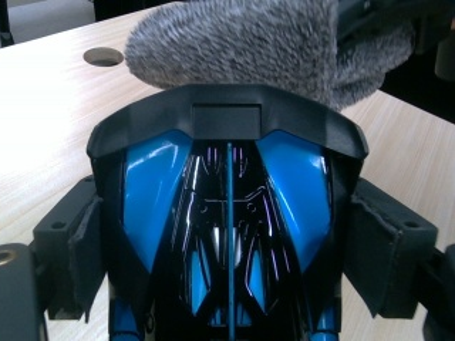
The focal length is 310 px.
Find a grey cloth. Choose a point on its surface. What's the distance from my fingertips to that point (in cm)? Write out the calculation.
Where the fingertips would meet: pixel (215, 191), depth ~ 11.4 cm
Grey cloth: pixel (248, 41), depth ~ 13.9 cm
Ahead = object depth - fingertip depth = 13.9 - 11.4 = 2.5 cm
Right of the fingertips ~ 1.7 cm
Down from the fingertips ~ -6.5 cm
Straight-line distance = sqrt(ahead**2 + right**2 + down**2) = sqrt(2.5**2 + 1.7**2 + (-6.5)**2) = 7.2 cm
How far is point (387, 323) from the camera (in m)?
0.210
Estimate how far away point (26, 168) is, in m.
0.252
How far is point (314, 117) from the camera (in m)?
0.072
